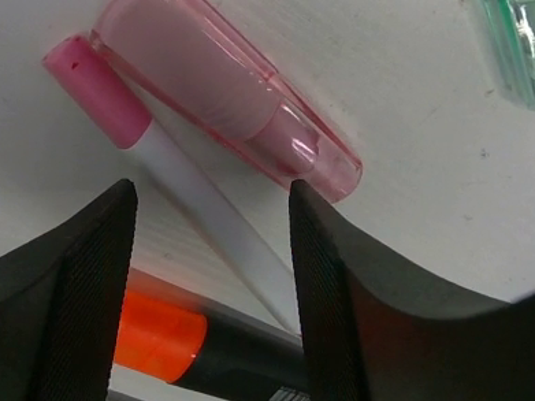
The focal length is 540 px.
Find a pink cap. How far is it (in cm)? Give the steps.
Pixel: (75, 63)
Opposite edges: (58, 46), (140, 136)
Span in the image = √((140 − 58)² + (136 − 46)²) = 122 px
Physical span ≈ 3.0 cm
Distance from the camera = focal length × physical span / span in the image = 540 × 3.0 / 122 = 13.3 cm
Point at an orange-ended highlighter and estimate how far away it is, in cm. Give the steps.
Pixel: (212, 355)
Opposite edges: (207, 393), (228, 319)
Span in the image = √((228 − 207)² + (393 − 319)²) = 77 px
Physical span ≈ 2.4 cm
Distance from the camera = focal length × physical span / span in the image = 540 × 2.4 / 77 = 16.8 cm
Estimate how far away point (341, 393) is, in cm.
6.3
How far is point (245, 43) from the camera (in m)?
0.132
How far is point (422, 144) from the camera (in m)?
0.158
